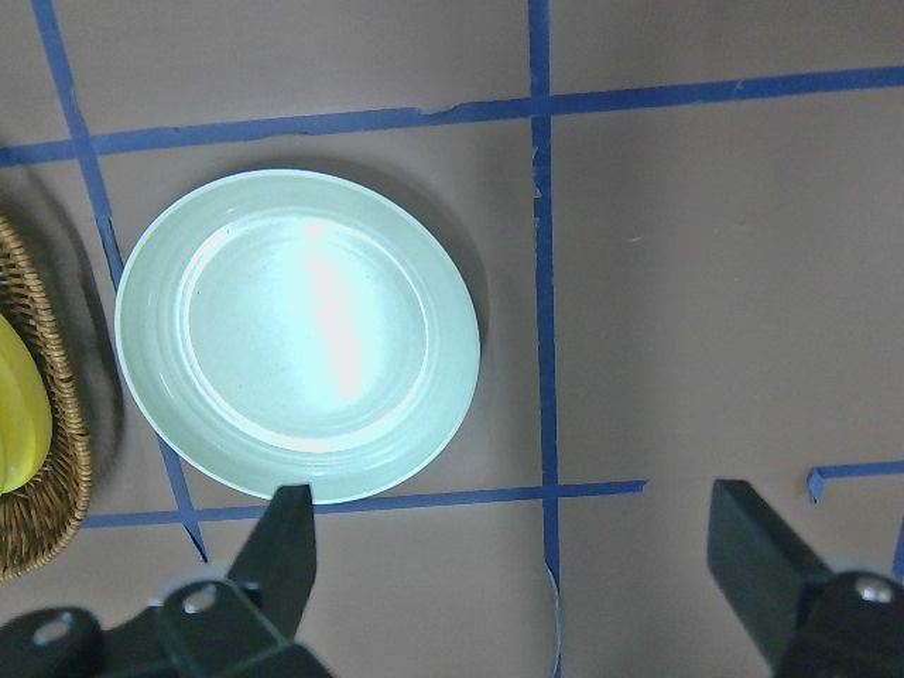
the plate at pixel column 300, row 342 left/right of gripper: left
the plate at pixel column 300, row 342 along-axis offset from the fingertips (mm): 220
